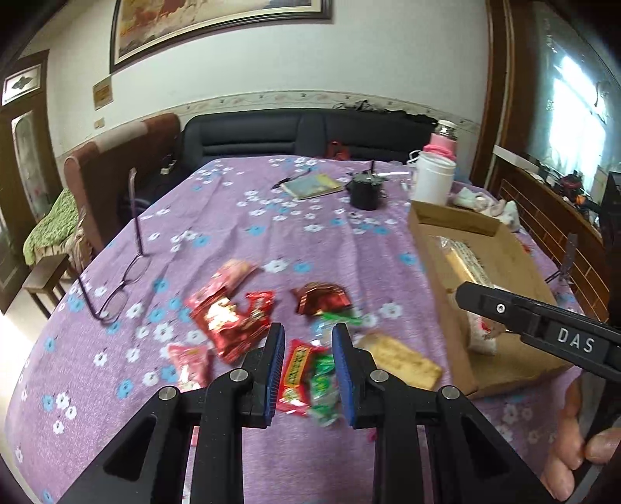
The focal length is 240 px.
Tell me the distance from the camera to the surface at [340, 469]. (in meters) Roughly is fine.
approx. 0.13 metres
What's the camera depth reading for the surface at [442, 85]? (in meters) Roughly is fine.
approx. 1.11 metres
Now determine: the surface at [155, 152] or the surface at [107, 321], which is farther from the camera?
the surface at [155, 152]
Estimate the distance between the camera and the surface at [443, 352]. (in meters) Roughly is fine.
approx. 0.20 metres
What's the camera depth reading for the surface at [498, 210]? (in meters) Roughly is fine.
approx. 0.38 metres
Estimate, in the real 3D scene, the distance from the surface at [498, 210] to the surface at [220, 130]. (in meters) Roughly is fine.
approx. 1.54 metres
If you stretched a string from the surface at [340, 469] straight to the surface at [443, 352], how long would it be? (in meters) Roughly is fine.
approx. 0.15 metres
